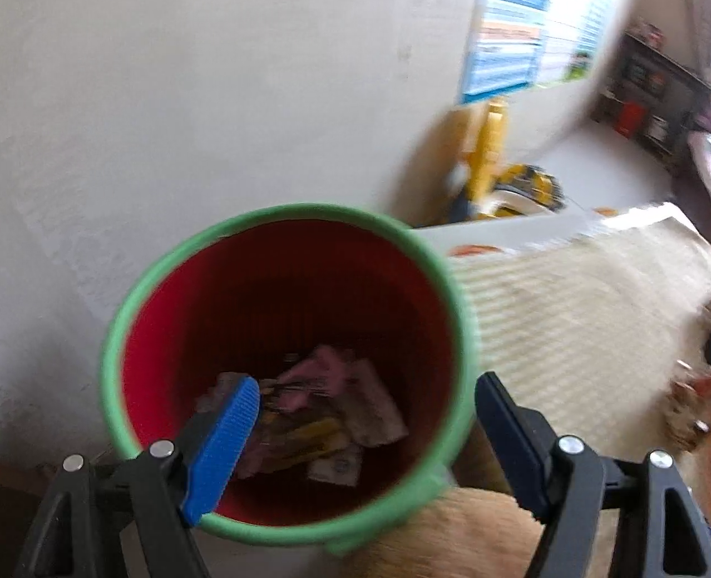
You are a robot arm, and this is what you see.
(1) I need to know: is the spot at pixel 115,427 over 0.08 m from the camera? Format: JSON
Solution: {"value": true}
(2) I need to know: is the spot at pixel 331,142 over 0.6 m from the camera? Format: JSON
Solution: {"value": false}
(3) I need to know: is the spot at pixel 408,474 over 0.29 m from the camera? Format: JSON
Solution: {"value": false}
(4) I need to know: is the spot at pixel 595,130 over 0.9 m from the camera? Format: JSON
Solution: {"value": true}
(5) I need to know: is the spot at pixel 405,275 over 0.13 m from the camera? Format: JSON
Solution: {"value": true}
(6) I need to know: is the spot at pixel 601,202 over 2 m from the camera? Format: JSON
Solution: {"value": false}
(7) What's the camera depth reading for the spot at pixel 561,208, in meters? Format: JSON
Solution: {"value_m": 0.995}
